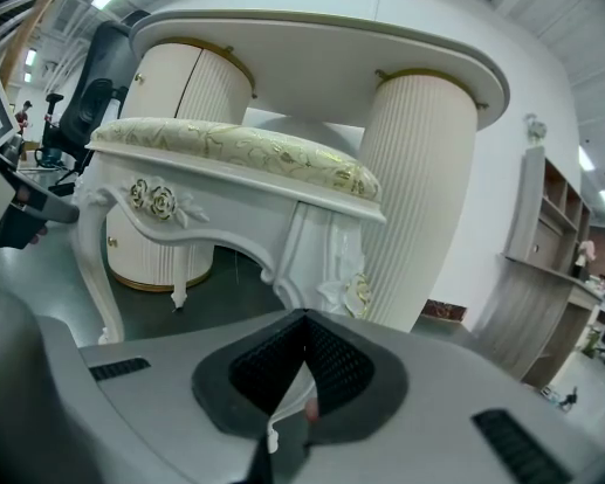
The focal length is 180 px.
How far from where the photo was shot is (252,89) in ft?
1.51

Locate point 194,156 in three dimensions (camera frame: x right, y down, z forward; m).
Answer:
(-0.080, -0.062, 0.110)

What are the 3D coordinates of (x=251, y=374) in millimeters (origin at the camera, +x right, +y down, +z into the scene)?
(-23, 60, 69)

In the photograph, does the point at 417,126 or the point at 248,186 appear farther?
the point at 417,126

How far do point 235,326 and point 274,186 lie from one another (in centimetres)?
8.3

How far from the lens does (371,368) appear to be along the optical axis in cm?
5.9

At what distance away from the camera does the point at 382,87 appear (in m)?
0.31

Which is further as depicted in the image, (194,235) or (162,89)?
(162,89)

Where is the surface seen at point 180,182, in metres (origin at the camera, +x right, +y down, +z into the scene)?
(-0.096, -0.045, 0.118)

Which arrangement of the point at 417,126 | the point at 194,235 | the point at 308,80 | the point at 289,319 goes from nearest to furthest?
the point at 289,319 < the point at 194,235 < the point at 417,126 < the point at 308,80

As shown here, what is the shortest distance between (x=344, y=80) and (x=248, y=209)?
48.1 centimetres

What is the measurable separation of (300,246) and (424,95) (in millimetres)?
393

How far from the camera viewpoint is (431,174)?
0.26m

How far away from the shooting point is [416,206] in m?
0.28

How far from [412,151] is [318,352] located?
34.8 cm

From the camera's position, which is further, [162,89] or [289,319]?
[162,89]

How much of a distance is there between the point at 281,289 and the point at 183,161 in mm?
118

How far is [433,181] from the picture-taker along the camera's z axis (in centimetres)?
26.5

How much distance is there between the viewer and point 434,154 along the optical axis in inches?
10.01

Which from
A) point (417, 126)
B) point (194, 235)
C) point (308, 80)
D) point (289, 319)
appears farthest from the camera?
point (308, 80)

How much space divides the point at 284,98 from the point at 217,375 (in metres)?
0.71

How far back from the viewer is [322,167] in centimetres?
9.5

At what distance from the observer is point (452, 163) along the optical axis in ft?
0.81
